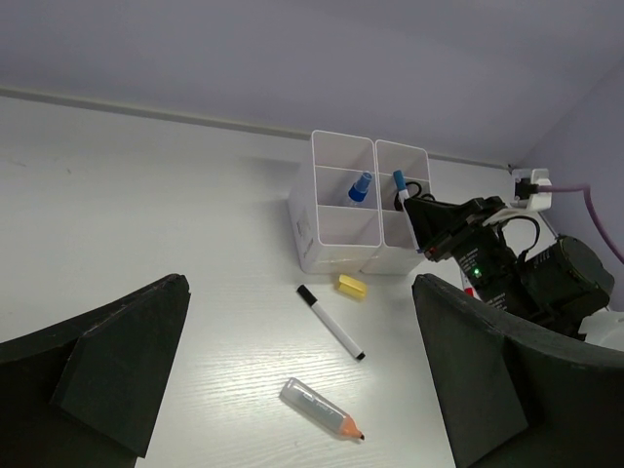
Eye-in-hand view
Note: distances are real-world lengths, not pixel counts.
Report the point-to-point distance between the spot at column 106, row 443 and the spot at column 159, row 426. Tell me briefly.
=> Roughly 0.307m in a straight line.
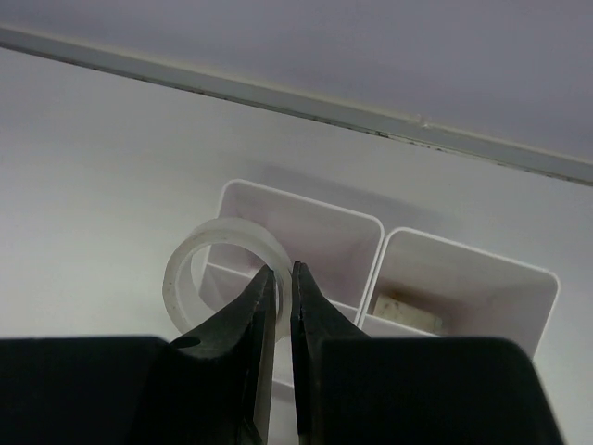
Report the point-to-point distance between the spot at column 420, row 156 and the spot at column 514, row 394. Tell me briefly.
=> Roughly 0.378m in a straight line.
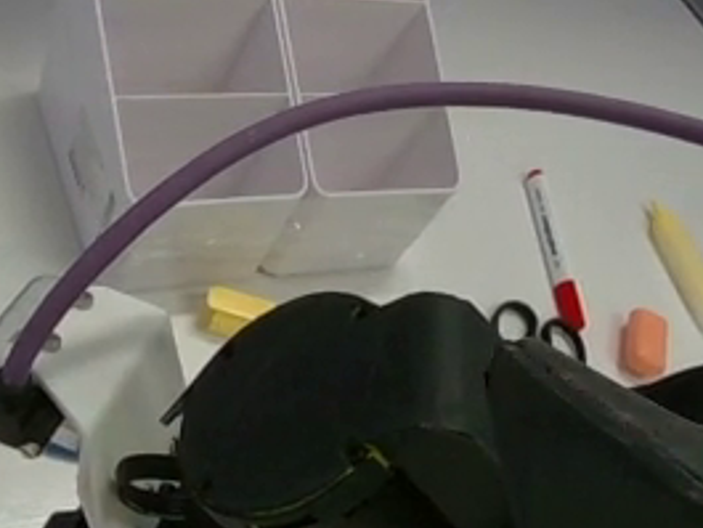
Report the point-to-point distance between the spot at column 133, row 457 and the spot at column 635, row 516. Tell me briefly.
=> Roughly 0.193m in a straight line.
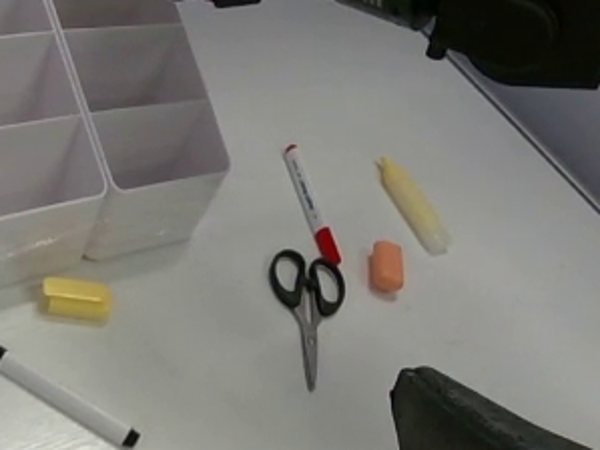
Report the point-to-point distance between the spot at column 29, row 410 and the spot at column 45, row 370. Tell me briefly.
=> Roughly 0.029m in a straight line.
